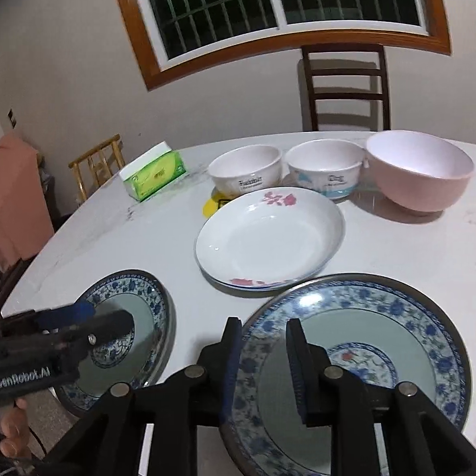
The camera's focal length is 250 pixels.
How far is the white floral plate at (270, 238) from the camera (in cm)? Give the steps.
Real size ≈ 16.9 cm
Edge pixels: (200, 269), (340, 210)
Size in the image = sqrt((340 - 200)^2 + (269 - 210)^2) = 152 px
Depth = focal length * real size / size in the image = 250 * 16.9 / 152 = 27.8 cm
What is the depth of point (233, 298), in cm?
25.4
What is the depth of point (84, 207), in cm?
60.9
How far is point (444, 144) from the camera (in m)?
0.255
